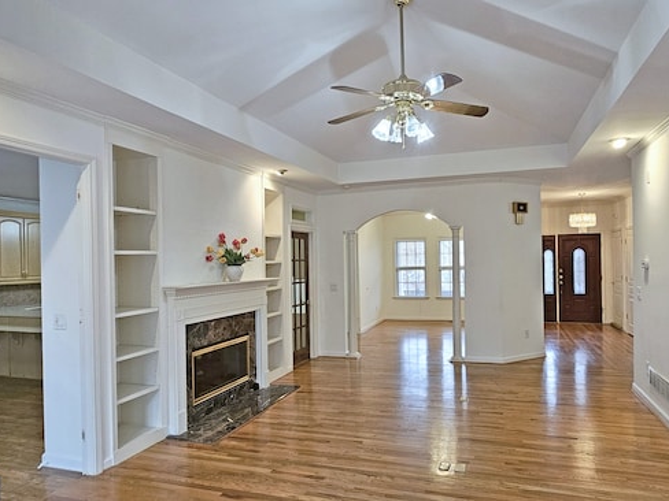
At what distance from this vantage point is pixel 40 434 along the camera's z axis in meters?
4.45

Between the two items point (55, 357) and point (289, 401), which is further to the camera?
point (289, 401)

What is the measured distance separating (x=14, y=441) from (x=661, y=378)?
19.2ft

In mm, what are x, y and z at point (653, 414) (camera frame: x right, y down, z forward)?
(3070, 1578, 4316)

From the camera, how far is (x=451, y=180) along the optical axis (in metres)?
6.66

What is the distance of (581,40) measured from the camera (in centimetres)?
313

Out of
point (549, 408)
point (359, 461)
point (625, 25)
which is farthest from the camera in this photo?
point (549, 408)

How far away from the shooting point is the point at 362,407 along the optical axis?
16.2ft

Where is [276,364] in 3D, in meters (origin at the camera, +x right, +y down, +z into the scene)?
(-0.79, 1.58, 6.52)

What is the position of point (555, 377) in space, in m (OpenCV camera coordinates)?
(2.84, 1.63, 5.82)

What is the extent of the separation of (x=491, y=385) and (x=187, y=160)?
4267 millimetres

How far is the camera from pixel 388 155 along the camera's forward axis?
6.54 m

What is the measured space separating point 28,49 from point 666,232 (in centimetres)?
487

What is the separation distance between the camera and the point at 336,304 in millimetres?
7619

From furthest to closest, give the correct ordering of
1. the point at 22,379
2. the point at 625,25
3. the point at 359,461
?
the point at 22,379
the point at 359,461
the point at 625,25

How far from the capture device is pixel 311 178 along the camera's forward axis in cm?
645

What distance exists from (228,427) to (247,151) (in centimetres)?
272

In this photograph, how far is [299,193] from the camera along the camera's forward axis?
283 inches

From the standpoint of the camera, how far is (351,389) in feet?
18.5

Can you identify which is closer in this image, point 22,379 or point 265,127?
point 265,127

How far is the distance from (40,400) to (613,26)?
21.7ft

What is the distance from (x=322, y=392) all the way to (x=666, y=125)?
441 centimetres

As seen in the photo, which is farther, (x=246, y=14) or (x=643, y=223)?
(x=643, y=223)
